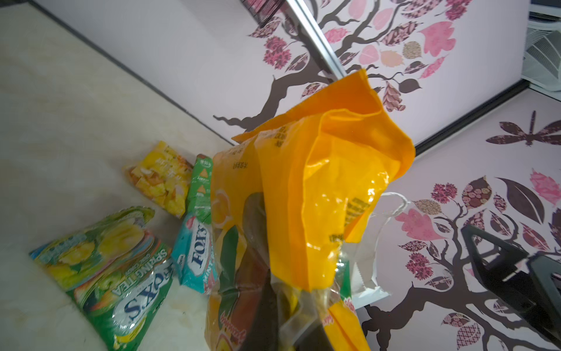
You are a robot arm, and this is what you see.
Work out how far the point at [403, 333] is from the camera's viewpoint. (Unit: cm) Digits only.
68.0
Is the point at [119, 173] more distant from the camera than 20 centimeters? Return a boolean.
True
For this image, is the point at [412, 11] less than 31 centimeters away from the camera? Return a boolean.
False
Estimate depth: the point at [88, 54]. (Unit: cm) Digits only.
43.9
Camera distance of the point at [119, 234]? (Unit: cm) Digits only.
26.3
